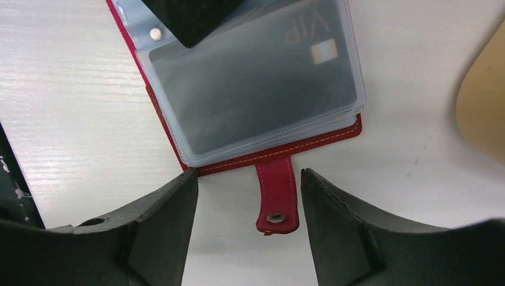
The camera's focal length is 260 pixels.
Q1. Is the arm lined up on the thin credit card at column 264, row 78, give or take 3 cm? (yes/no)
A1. No.

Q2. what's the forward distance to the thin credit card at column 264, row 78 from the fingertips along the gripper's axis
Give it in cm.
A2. 1.6

